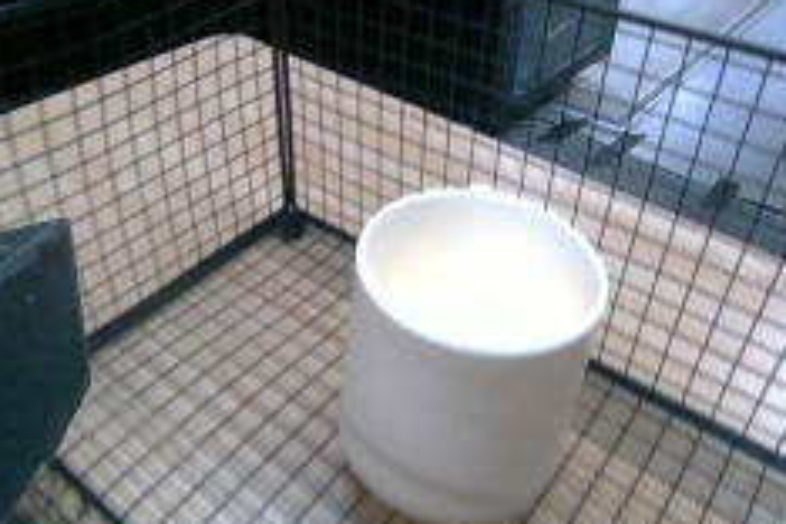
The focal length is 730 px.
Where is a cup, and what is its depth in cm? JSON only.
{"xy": [475, 351], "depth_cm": 20.1}
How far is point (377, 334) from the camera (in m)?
0.219
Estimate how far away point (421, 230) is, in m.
0.267
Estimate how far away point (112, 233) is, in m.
0.403
